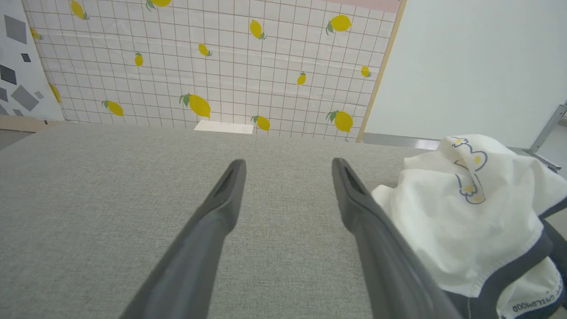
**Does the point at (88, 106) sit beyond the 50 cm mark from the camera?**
Yes

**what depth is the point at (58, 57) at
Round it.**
73 cm

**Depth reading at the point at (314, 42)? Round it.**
75 cm

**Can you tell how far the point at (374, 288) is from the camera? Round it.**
6 cm

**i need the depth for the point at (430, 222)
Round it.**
19 cm

